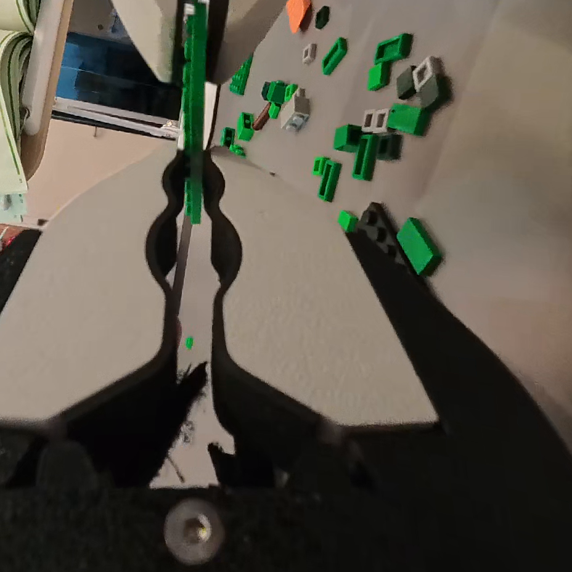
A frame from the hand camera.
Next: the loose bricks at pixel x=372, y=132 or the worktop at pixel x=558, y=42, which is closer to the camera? the worktop
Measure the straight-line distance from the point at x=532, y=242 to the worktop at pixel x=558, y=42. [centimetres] roughly 4.4 centimeters
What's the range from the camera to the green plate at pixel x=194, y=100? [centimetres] roughly 10.4 centimeters
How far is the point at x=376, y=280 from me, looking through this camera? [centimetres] roughly 9.1 centimeters
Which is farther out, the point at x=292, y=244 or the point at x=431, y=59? the point at x=431, y=59
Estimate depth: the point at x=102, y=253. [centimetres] roughly 8.6 centimeters
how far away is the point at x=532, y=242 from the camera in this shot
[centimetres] roughly 11.9 centimeters
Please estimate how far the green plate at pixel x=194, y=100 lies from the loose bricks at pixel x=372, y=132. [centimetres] roughly 8.7 centimeters
